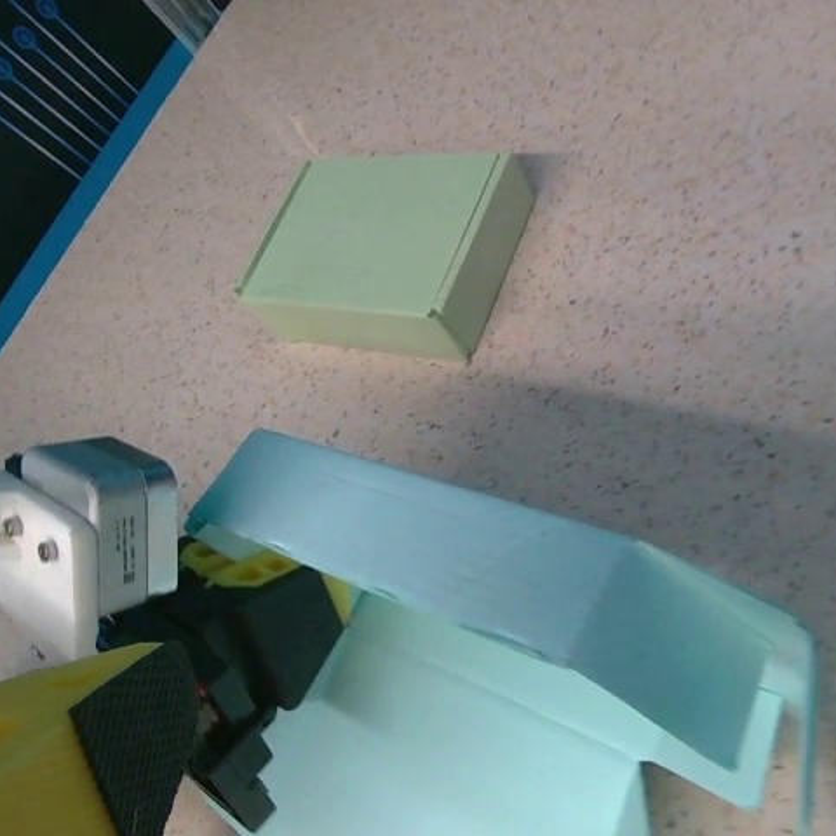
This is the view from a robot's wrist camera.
Input: how far to strafe and how far to raise or lower to aim at the paper box located at [516, 718]
Answer in a sentence.
Output: Aligning the claw with the paper box located at [516, 718] in the gripper's own frame takes 0.2 cm left and 14.9 cm down.
Input: I need the approach-axis distance from the fingertips to the pale green box located at [384, 253]. Answer in a sentence.
Output: The remaining forward travel before the fingers are even with the pale green box located at [384, 253] is 29.9 cm.
Input: Do we move right or left to line up with the pale green box located at [384, 253]? Answer in a sentence.
Output: Relative to the gripper, the pale green box located at [384, 253] is on the left.
Input: how far ahead of the gripper tips is the paper box located at [516, 718] along its axis
Answer in a sentence.
Output: Along where the gripper points, the separation between its tips and the paper box located at [516, 718] is 12.0 cm.
